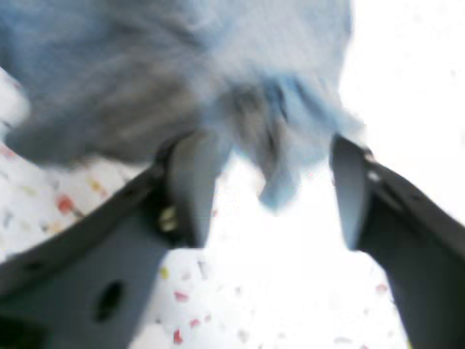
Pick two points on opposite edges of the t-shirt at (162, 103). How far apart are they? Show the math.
Actual size ≈ 28.0 cm
Edges: (29, 103), (341, 103)
Size in pixels = 341 - 29 = 312 px
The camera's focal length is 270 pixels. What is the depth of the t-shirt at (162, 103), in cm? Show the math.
Depth = focal length · actual size / size in pixels = 270 · 28.0 / 312 = 24.2 cm
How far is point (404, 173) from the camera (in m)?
0.271
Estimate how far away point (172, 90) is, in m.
0.228
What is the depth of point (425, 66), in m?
0.276
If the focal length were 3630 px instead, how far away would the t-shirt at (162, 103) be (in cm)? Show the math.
Depth = focal length · actual size / size in pixels = 3630 · 28.0 / 312 = 325.8 cm
